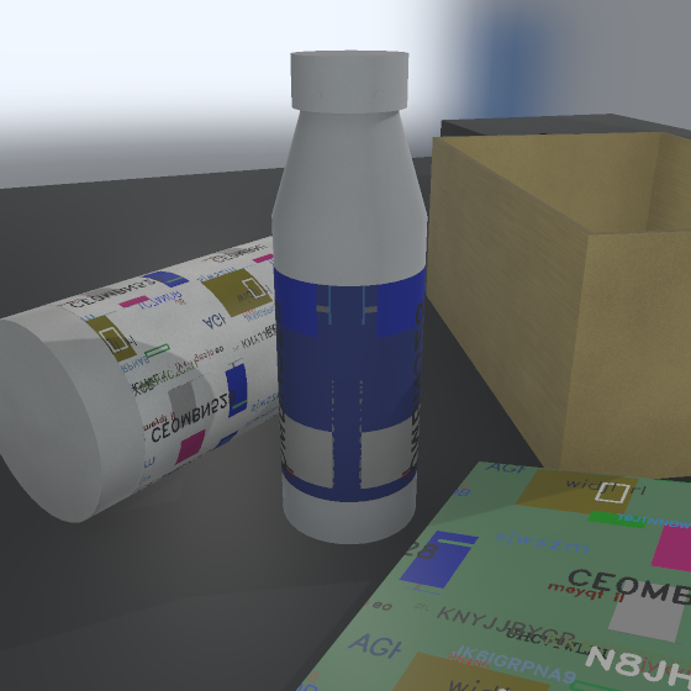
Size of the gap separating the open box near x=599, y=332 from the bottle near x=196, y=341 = 3.4 cm
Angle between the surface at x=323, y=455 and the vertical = 0 degrees
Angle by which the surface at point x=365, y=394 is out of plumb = 0 degrees
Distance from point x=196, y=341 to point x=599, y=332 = 12.4 cm
